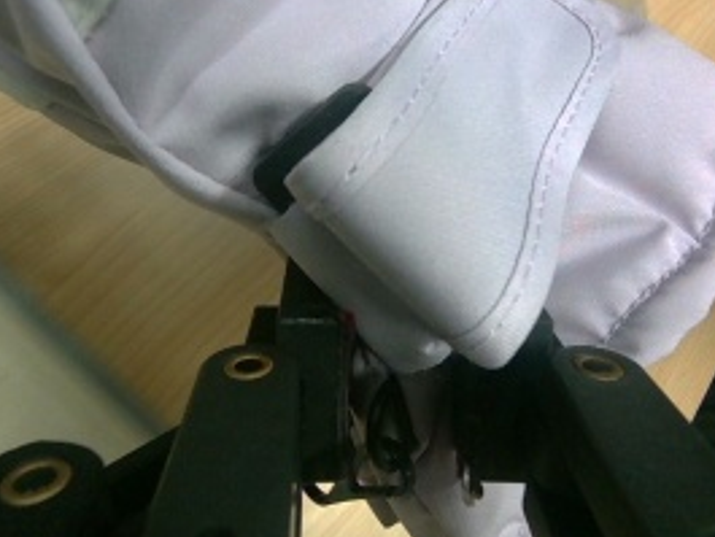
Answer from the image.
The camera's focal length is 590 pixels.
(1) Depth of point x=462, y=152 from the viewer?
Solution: 77 millimetres
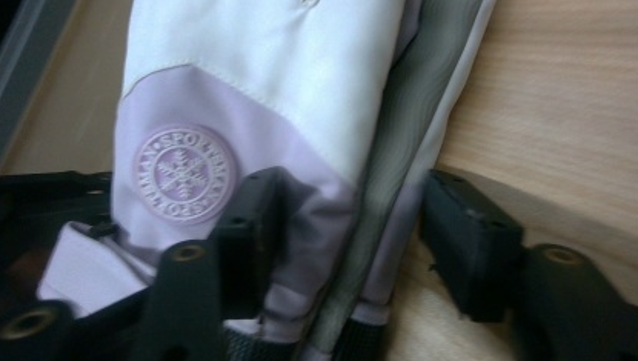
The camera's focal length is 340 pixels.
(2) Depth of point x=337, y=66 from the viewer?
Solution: 92 millimetres
